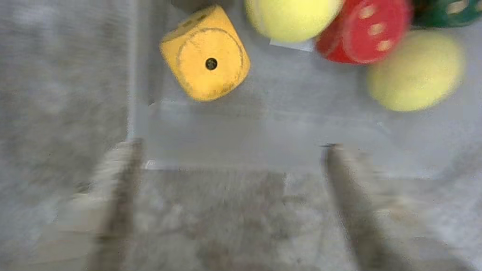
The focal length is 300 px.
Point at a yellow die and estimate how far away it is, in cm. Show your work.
Pixel: (205, 55)
Edges: (186, 20), (228, 92)
Apparent span = √((228 - 186)² + (92 - 20)²) = 83 px
Actual span ≈ 5.8 cm
Depth = focal length · actual span / apparent span = 300 · 5.8 / 83 = 21.0 cm
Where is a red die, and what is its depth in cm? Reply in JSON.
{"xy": [365, 32], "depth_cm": 21.5}
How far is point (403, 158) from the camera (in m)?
0.36
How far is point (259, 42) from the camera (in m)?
0.26
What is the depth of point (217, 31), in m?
0.20
